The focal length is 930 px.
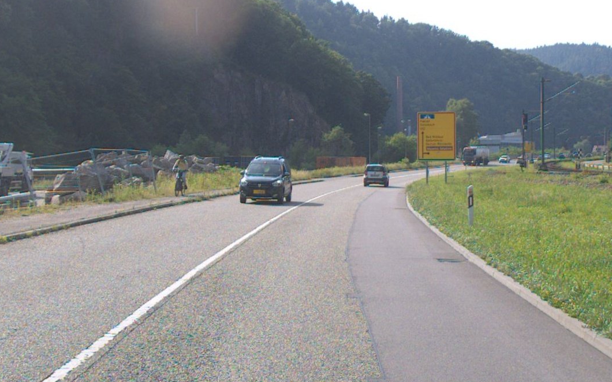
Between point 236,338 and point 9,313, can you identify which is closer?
point 236,338

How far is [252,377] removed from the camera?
708 centimetres

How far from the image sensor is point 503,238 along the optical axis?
17.2 meters

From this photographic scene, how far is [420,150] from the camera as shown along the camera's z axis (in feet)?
199

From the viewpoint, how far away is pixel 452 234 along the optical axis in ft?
66.4

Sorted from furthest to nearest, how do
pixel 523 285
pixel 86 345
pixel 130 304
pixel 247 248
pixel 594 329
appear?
1. pixel 247 248
2. pixel 523 285
3. pixel 130 304
4. pixel 594 329
5. pixel 86 345

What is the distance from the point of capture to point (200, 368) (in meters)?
7.33

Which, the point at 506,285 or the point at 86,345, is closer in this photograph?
the point at 86,345

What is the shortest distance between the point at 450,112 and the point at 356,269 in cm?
4655

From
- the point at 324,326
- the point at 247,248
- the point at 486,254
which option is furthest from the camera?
the point at 247,248

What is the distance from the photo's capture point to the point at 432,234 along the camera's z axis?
22.3 meters

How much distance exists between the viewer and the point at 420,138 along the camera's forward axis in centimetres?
6049

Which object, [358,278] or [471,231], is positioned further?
[471,231]

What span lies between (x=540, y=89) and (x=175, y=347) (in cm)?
7327

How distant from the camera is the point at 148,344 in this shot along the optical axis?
831cm

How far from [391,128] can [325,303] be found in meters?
50.6

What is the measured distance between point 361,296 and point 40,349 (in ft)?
14.9

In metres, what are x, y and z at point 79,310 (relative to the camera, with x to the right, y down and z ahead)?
(-2.43, 1.22, 10.16)

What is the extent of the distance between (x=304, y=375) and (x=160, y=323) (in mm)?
2515

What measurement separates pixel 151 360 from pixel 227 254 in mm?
9009

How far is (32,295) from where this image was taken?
11180mm

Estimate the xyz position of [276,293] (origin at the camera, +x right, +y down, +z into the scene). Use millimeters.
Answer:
(-371, 1222, 11767)

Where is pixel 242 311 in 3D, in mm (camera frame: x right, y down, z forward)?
(-696, 1271, 10394)
